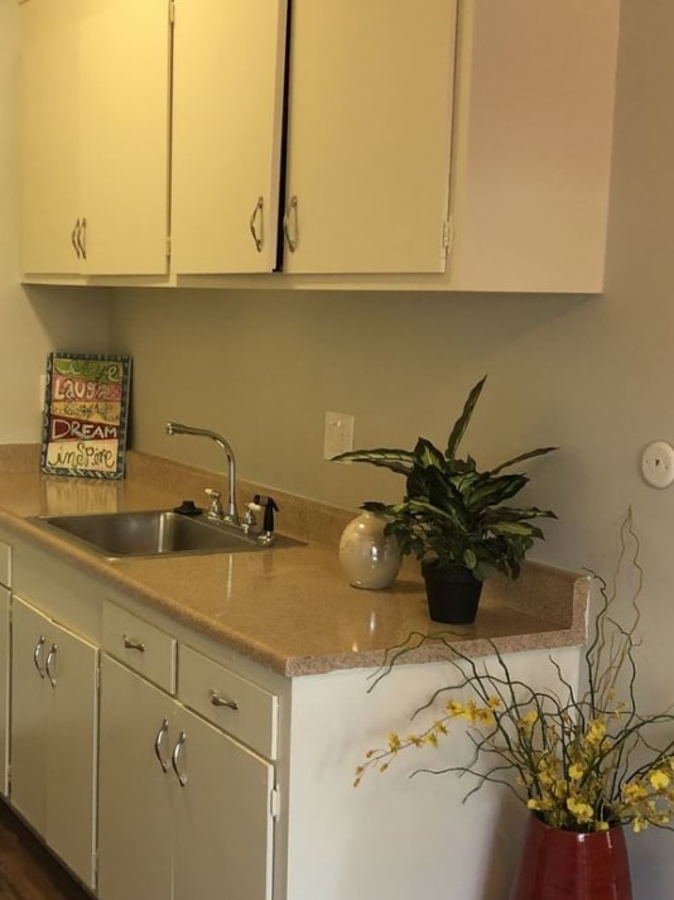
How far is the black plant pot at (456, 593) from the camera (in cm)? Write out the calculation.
Endpoints: (452, 563), (452, 625)
Real size ≈ 10.9 cm
Size in the image = 625 − 563 = 62 px
Focal length ≈ 1280 px
Distance from the camera = focal length × real size ÷ size in the image = 1280 × 10.9 ÷ 62 = 225.0 cm
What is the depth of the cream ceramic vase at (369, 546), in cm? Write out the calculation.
Endpoints: (370, 502), (370, 590)
Real size ≈ 17.4 cm
Size in the image = 590 − 502 = 88 px
Distance from the camera = focal length × real size ÷ size in the image = 1280 × 17.4 ÷ 88 = 253.1 cm
